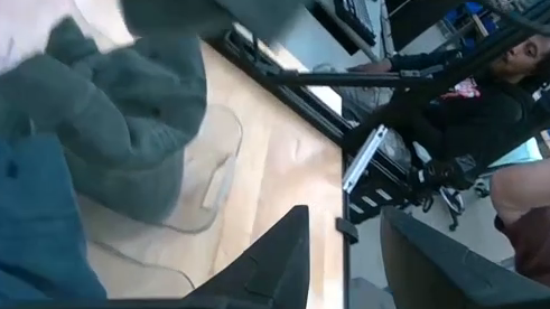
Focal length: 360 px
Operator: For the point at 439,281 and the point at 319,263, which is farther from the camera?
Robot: point at 319,263
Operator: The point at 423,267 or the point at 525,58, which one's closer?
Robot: point at 423,267
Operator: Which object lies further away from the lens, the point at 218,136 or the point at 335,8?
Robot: point at 335,8
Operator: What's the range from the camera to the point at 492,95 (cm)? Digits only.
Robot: 121.9
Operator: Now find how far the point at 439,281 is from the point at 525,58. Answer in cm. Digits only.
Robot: 137.5
